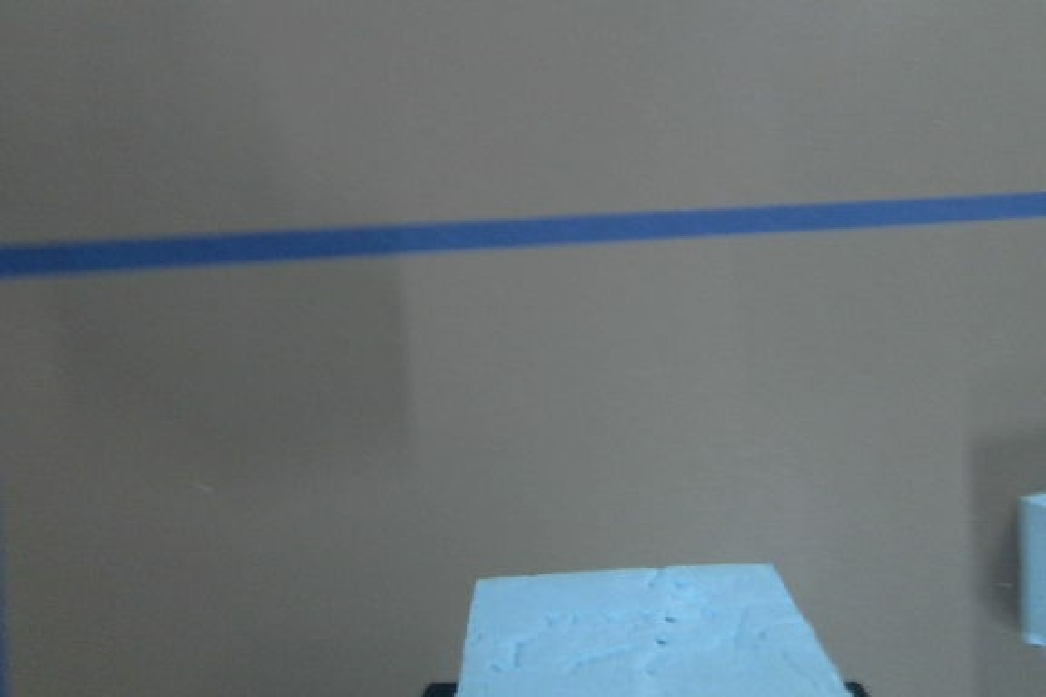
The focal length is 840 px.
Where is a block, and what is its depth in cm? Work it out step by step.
Location: (676, 632)
Endpoints: (467, 630), (812, 630)
Size in the image = 812 - 467 = 345 px
Actual size ≈ 6.0 cm
Distance = focal length × actual size / size in the image = 840 × 6.0 / 345 = 14.6 cm
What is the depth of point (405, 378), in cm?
28.2
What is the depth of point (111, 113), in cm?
25.6
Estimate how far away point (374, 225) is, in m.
0.277
